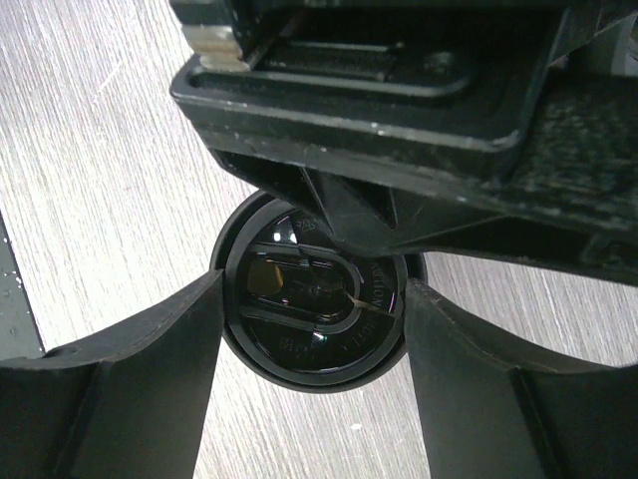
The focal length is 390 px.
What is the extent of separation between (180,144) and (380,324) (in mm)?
183

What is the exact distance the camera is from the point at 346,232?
0.360 ft

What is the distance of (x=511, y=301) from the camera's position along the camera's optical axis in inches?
9.72

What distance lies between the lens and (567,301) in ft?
0.804

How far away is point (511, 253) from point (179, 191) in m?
0.227

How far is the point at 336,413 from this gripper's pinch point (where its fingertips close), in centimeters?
14.5

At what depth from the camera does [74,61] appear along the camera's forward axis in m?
0.255

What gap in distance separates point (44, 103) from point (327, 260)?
9.42 inches

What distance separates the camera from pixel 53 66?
0.838 ft

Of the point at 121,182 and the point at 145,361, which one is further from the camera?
the point at 121,182

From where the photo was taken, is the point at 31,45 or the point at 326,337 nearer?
the point at 326,337

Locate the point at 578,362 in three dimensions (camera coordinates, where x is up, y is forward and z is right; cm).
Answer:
(-2.3, 7.1, 4.7)

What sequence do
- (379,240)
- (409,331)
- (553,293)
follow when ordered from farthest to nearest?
(553,293)
(409,331)
(379,240)

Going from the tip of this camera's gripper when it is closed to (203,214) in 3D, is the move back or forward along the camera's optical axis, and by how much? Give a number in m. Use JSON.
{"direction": "forward", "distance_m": 0.105}

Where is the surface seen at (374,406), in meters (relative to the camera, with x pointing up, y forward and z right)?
(-0.110, 0.255, 0.035)

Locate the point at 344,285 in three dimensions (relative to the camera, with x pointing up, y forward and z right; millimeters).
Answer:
(-17, 144, 9)

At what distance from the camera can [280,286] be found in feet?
0.480

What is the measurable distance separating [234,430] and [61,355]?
217mm

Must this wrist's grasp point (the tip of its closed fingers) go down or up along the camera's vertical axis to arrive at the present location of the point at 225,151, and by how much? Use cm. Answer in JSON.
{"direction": "up", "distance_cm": 3.2}

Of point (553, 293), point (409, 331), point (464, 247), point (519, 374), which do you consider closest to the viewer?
point (519, 374)

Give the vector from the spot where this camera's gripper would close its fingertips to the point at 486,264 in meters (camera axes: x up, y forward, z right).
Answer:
(0.002, 0.097, 0.108)

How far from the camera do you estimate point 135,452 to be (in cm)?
7.6

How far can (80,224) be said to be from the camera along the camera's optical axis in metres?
0.259

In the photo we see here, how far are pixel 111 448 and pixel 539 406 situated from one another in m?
0.071

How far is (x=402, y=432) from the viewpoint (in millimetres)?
255

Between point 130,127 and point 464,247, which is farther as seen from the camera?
point 130,127

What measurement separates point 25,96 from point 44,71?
2.1cm
